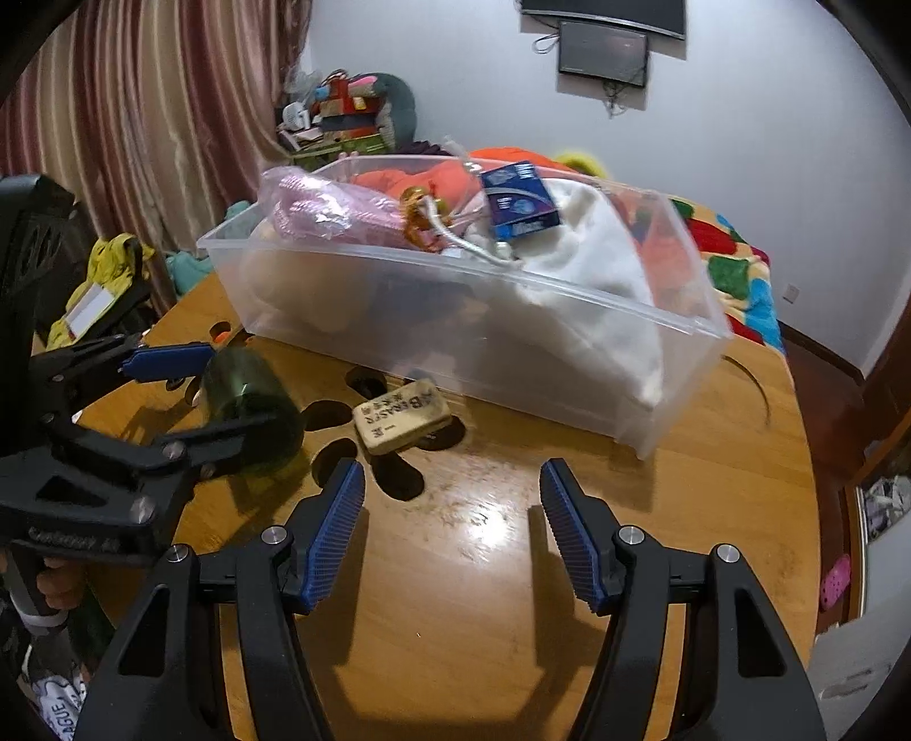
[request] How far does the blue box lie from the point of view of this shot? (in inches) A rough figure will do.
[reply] 5
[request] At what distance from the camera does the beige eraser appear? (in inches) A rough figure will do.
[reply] 6
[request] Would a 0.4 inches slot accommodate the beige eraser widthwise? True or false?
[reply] false
